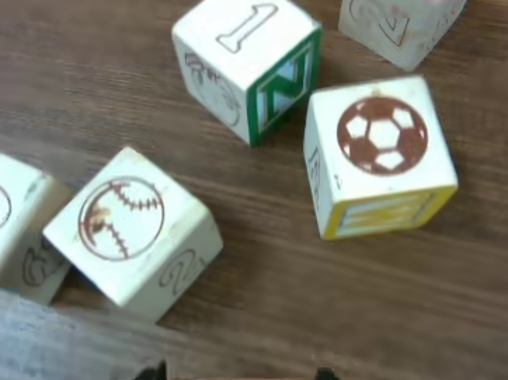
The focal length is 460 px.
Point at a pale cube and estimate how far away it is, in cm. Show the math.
Position in the image: (246, 37)
Edges: (195, 7), (301, 100)
Apparent span = sqrt((301 - 195)^2 + (100 - 7)^2) = 141 px
Real span: about 4.3 cm
Depth = focal length * real span / apparent span = 460 * 4.3 / 141 = 14.0 cm
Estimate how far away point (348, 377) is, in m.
0.125
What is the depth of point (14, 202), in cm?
11.7
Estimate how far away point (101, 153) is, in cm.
15.5
